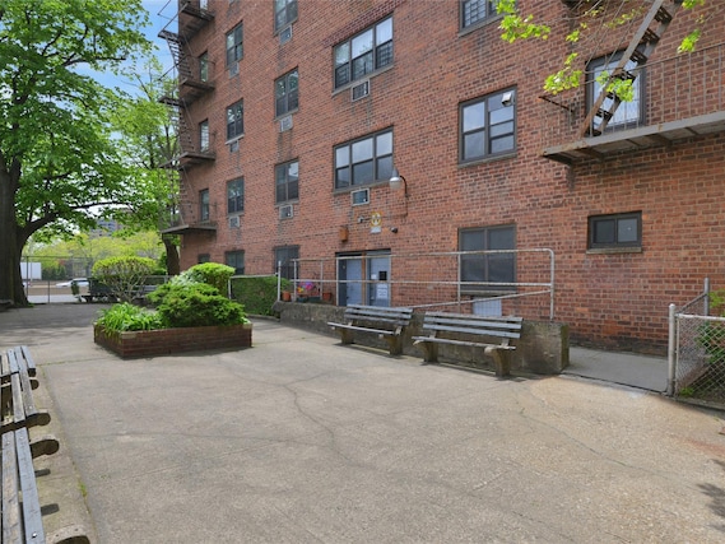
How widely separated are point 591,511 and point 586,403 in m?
2.84

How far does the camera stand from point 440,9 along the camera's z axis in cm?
1230

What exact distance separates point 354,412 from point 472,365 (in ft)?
10.7

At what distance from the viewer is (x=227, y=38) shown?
20.8 m

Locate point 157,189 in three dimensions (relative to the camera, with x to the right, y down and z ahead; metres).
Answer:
(-10.36, -4.18, 23.37)

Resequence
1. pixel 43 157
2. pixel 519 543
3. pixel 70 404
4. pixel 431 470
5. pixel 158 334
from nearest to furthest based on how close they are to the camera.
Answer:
pixel 519 543, pixel 431 470, pixel 70 404, pixel 158 334, pixel 43 157

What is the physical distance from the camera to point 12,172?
19.4 m

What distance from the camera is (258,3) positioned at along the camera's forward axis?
18866 millimetres

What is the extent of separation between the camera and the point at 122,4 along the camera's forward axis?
20.1 meters

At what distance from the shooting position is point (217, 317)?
9.09m

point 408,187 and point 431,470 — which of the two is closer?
point 431,470

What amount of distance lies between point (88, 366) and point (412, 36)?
11.4 meters

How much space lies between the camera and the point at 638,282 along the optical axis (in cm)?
891

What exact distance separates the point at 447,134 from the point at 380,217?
3049 mm

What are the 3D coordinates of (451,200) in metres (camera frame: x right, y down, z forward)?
(2.23, -1.79, 11.91)

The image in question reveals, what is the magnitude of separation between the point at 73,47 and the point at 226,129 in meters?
7.17

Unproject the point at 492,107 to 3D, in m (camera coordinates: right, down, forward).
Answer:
(3.08, -3.91, 11.29)

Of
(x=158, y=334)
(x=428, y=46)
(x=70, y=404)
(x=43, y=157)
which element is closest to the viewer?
(x=70, y=404)

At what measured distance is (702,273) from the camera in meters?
8.27

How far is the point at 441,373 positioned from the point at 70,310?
651 inches

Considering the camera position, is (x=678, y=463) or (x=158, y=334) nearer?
(x=678, y=463)

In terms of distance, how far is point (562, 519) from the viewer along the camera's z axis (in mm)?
3058

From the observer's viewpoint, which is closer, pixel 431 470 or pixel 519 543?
pixel 519 543
